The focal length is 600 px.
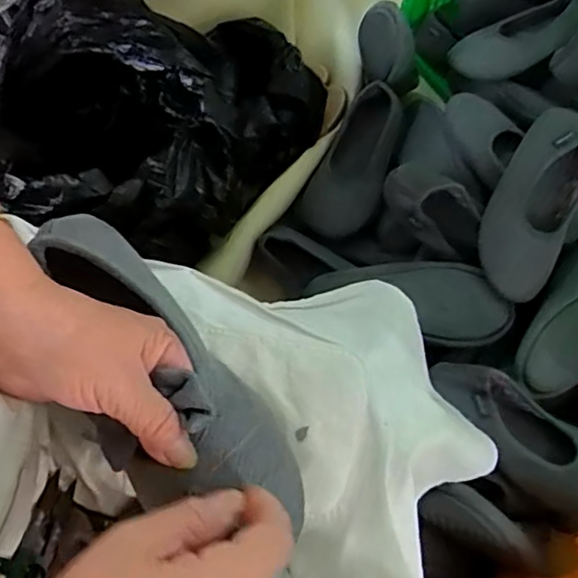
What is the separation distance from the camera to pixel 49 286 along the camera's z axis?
29.8cm

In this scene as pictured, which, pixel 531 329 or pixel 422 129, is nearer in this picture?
pixel 531 329

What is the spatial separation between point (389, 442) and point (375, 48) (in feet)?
1.95

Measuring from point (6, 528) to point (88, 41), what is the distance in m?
0.52

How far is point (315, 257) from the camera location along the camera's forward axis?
0.78m

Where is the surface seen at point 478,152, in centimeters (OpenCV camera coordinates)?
(24.7, -17.8, 76.8)

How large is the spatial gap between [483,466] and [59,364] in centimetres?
33.1

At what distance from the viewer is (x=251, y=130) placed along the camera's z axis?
0.79 m

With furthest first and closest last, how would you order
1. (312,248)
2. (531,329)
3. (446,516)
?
1. (312,248)
2. (531,329)
3. (446,516)

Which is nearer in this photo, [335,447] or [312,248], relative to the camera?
[335,447]

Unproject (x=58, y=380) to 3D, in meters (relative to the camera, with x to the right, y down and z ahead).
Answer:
(-0.110, 0.044, 0.287)

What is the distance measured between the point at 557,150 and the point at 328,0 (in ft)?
1.60

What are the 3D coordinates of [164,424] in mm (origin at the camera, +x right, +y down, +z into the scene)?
(-62, 68, 302)

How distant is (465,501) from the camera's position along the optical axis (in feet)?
1.85

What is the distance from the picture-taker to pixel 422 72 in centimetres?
97.6

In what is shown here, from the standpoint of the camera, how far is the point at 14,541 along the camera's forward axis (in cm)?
32.8

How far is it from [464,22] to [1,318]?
87.8cm

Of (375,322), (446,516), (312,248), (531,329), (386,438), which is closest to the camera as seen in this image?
(386,438)

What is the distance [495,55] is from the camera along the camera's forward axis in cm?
81.3

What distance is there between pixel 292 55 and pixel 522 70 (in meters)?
0.33

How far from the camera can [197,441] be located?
1.045ft

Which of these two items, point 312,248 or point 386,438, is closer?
point 386,438

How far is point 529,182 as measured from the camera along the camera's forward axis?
68.8 cm
